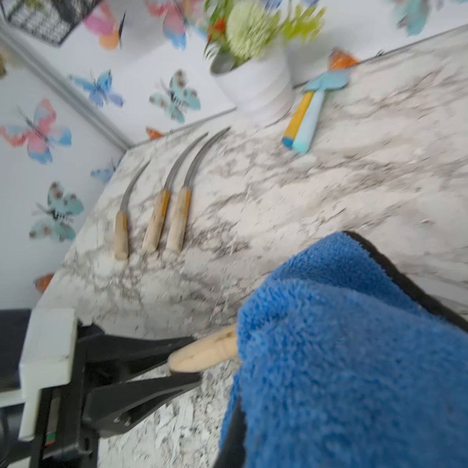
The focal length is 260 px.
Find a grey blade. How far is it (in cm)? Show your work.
Position in the image: (217, 137)
Endpoints: (183, 183), (221, 130)
Size in pixels = sqrt((221 - 183)^2 + (183 - 130)^2) = 65 px
Real size: about 13.8 cm
Depth = focal length * real size / size in pixels = 260 * 13.8 / 65 = 55.2 cm
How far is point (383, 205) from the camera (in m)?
0.30
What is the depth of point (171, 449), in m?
0.28
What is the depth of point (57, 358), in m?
0.12
